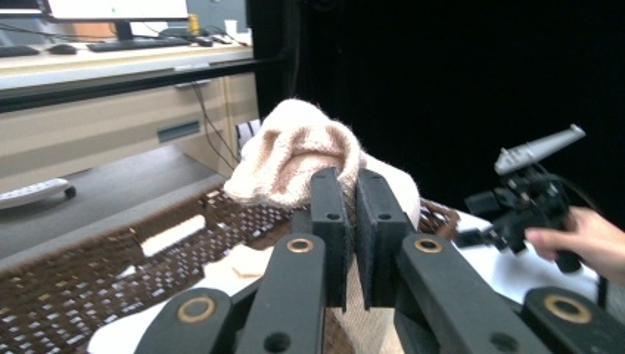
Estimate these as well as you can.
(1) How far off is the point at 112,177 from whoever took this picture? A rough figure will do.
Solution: ~75 inches.
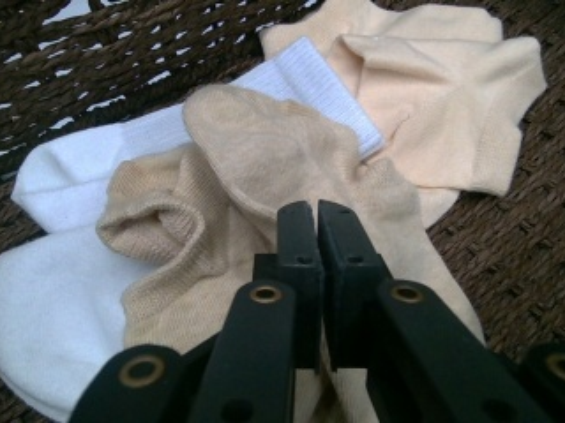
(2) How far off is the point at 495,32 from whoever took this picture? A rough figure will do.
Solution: ~8 inches.
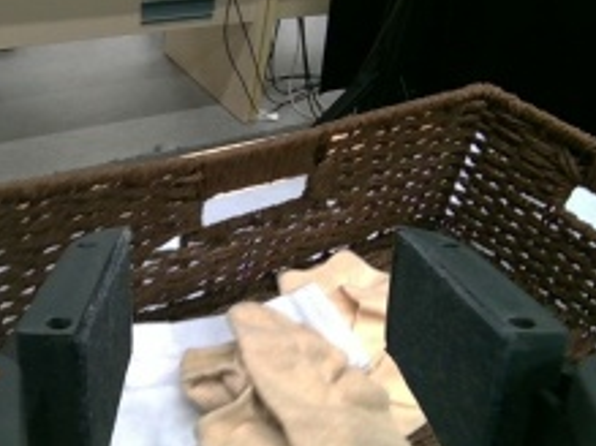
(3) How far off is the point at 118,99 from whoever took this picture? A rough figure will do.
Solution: ~74 inches.
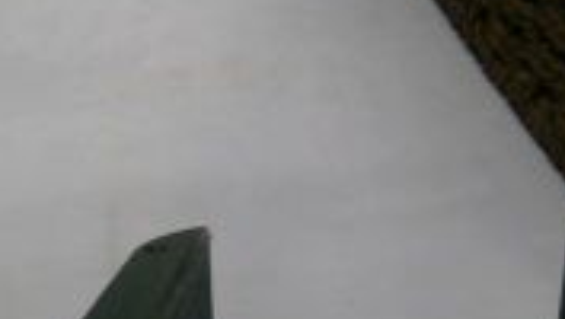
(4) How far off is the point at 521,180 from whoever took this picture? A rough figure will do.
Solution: ~8 inches.
